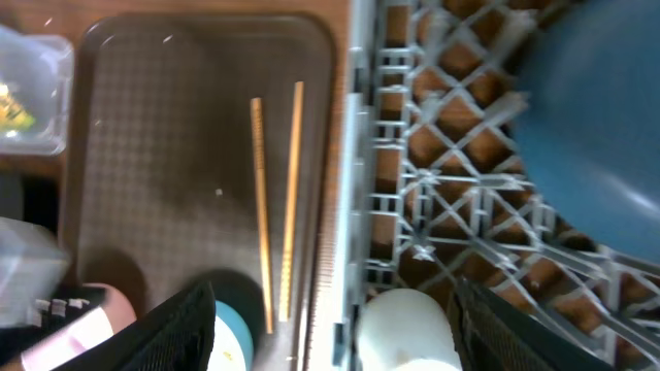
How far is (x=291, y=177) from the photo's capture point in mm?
333

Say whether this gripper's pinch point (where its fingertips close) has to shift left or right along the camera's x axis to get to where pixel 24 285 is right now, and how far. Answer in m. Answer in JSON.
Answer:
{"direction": "left", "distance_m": 0.143}

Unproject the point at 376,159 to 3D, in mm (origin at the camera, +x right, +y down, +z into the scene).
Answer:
(47, -23, 315)

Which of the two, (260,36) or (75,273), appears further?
(75,273)

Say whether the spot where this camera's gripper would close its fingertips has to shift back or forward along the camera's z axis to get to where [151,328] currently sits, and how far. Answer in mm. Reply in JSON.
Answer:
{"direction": "back", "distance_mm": 26}

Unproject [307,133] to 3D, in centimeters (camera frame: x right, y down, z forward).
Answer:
(-1.9, -5.0, 33.2)

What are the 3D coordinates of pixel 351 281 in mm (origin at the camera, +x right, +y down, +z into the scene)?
(18, 73, 248)

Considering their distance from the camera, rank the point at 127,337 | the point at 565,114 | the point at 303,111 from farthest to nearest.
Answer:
the point at 303,111
the point at 565,114
the point at 127,337

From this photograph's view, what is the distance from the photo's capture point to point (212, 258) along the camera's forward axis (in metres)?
0.355

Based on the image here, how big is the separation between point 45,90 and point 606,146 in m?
0.549

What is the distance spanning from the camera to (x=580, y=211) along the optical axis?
0.703 ft

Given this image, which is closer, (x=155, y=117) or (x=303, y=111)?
(x=303, y=111)

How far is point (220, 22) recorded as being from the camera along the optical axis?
0.351 metres

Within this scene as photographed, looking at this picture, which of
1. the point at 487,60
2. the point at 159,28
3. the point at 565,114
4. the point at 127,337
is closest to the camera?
the point at 127,337

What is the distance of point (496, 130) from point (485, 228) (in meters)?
0.085

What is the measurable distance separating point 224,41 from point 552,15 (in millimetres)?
307

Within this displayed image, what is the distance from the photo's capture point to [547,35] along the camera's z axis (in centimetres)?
23.7

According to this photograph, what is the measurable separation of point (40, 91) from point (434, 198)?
1.544 feet

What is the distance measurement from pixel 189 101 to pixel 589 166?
1.168 feet

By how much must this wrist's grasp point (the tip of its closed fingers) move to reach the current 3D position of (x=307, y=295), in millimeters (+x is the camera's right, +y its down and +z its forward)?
(-19, 75, 236)

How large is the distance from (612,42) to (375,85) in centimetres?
16.6

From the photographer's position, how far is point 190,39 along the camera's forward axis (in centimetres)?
36.0

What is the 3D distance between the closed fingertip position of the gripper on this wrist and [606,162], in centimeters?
19.9

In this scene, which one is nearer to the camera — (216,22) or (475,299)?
(475,299)

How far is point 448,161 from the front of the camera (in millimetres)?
301

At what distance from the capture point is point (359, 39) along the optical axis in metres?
0.227

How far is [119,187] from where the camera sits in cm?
37.9
